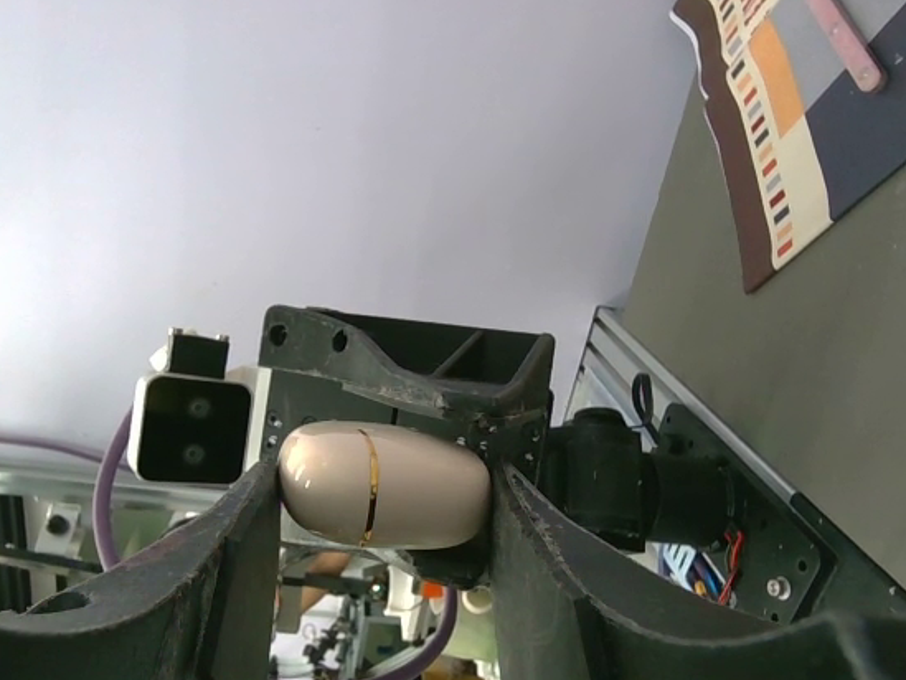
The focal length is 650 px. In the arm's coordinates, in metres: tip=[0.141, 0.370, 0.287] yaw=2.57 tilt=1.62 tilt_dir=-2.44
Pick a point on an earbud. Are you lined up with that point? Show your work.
Earbud: at (365, 484)
Where the gripper would land if lowered vertically: right of the picture
Offset right in the picture ≈ 0.011 m, after correcting for the viewing angle (in raw pixels, the point is left of the landing spot)
Offset up in the picture ≈ -0.017 m
Picture right, in the arm's axes = (cos(yaw), sin(yaw)) = (cos(2.57), sin(2.57)) = (-0.841, 0.541)
Picture up, in the arm's axes = (-sin(yaw), cos(yaw)) = (-0.541, -0.841)
Move = offset right * picture right + offset up * picture up = 0.011 * (-0.841, 0.541) + (-0.017) * (-0.541, -0.841) = (0.000, 0.020) m
New position = tip + move = (0.141, 0.370) + (0.000, 0.020) = (0.141, 0.390) m
Length of the move = sqrt(0.000^2 + 0.020^2) = 0.02000 m
Lined up (within 0.02 m)? 0.02000 >= 0.02, so no
